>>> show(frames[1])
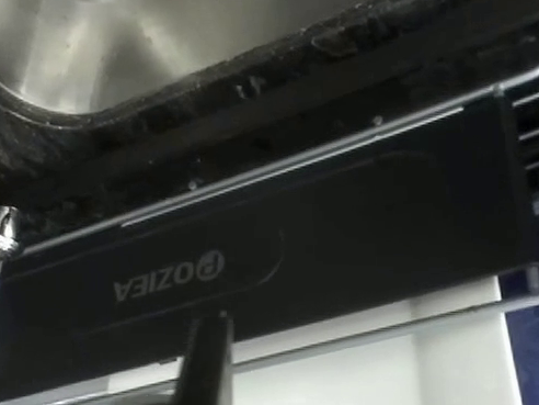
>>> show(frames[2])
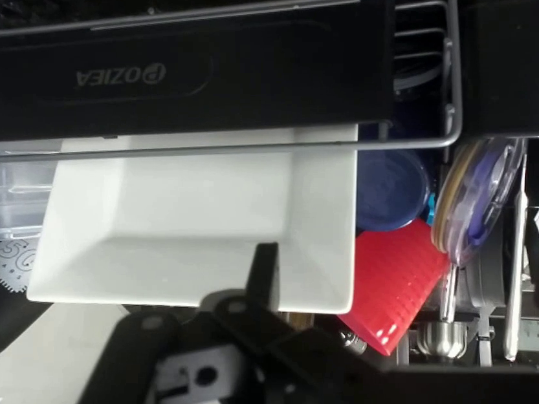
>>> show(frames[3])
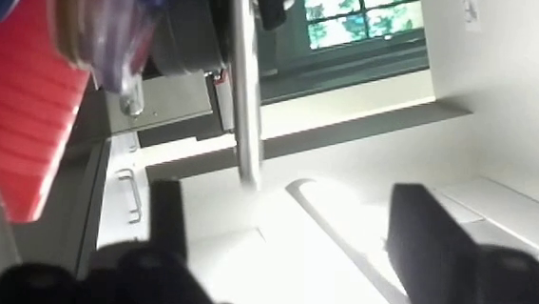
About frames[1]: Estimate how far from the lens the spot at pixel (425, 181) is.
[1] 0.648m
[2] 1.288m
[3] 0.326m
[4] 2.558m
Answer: 3
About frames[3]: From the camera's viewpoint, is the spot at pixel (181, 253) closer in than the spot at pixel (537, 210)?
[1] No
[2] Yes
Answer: 2
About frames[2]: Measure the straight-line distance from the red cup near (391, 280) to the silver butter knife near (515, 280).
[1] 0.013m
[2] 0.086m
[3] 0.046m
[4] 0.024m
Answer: 2
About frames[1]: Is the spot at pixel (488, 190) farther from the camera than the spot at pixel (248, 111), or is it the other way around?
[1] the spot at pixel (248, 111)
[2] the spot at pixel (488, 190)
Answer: 1
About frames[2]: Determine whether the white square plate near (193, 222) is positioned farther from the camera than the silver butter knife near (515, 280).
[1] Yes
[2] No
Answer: 2
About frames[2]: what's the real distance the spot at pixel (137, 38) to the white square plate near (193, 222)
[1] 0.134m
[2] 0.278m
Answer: 1
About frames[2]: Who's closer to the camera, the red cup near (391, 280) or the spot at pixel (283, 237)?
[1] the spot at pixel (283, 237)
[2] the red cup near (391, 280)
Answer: 1
